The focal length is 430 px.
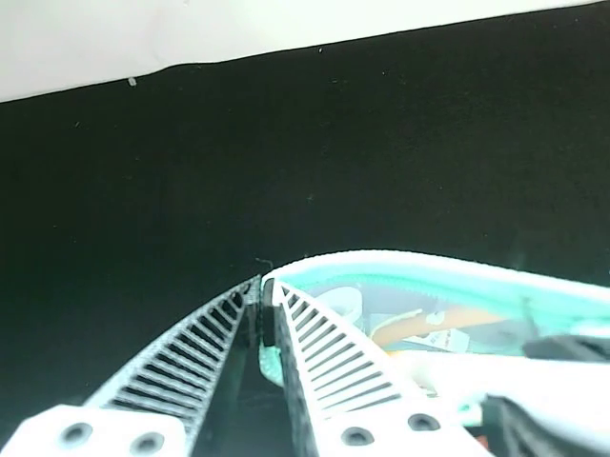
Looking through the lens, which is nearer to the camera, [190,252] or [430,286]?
[430,286]

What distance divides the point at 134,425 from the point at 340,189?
0.700 feet

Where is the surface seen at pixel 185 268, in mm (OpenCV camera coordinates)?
(-76, 24, 272)

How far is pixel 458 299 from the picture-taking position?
0.17 metres

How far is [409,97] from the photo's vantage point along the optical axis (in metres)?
0.27

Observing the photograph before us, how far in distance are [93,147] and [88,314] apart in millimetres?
108

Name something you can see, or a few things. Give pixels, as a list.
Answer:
- pouch (429, 269)

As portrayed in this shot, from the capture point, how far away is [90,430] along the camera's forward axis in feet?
0.24

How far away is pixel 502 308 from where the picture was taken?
0.550ft

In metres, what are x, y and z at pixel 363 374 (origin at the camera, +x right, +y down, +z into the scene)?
(0.013, 0.031, 0.093)

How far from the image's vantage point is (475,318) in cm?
17.1

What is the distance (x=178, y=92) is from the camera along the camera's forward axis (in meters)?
0.28

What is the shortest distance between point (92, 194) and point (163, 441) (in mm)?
244

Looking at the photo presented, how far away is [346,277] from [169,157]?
0.541 feet

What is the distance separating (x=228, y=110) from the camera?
278mm

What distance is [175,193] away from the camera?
27.6 cm

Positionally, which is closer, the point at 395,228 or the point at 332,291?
the point at 332,291

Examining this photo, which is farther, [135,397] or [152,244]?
[152,244]
